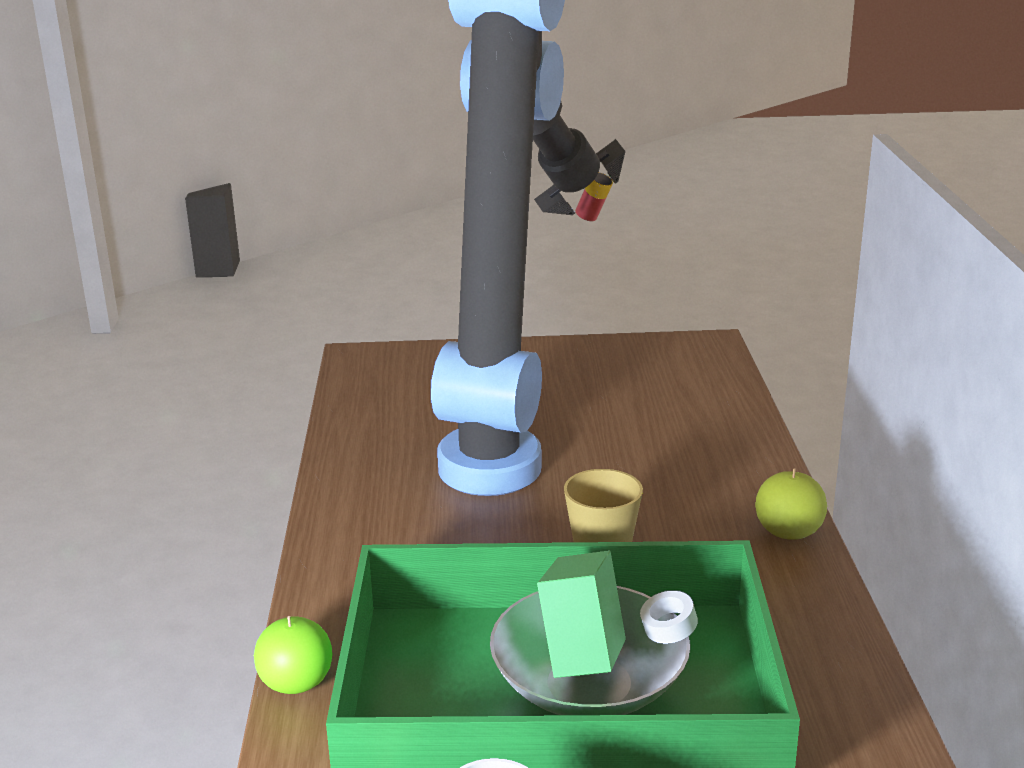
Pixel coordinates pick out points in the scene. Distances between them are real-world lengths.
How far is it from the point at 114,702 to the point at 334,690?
4.029 feet

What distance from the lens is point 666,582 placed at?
128.6cm

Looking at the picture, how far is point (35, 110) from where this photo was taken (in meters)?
3.434

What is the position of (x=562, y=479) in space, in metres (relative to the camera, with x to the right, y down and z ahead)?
(0.060, 0.113, 1.532)

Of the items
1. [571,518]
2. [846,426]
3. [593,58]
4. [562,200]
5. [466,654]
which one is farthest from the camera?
[593,58]

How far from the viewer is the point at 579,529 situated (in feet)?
4.428

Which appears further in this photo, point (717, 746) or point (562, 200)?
point (562, 200)

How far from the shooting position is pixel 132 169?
12.054 feet

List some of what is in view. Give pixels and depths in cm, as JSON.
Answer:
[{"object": "battery", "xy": [594, 198], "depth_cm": 178.9}, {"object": "cup", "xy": [603, 495], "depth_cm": 139.9}]

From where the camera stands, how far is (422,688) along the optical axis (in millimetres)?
1192

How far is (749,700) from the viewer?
1169 millimetres

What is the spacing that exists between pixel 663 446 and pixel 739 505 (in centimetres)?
15.8

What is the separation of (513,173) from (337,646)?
53.4 cm

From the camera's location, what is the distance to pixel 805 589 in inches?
52.15

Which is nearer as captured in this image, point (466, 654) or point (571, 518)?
point (466, 654)

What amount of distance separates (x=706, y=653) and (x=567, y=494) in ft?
0.730

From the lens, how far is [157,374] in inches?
129.87

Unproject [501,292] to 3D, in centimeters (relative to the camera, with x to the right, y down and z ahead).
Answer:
(-1.2, -10.1, 144.0)
